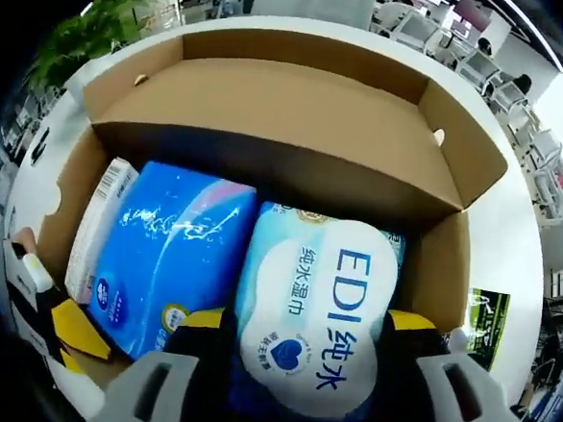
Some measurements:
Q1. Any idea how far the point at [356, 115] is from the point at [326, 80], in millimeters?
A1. 66 mm

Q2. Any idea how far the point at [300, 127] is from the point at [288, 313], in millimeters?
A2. 93 mm

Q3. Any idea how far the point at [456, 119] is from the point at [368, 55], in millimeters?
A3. 112 mm

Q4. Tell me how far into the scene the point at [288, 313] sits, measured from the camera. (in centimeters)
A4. 8.7 cm

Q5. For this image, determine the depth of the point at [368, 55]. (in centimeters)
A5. 14.5 cm

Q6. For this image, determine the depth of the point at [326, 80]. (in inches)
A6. 5.9 in

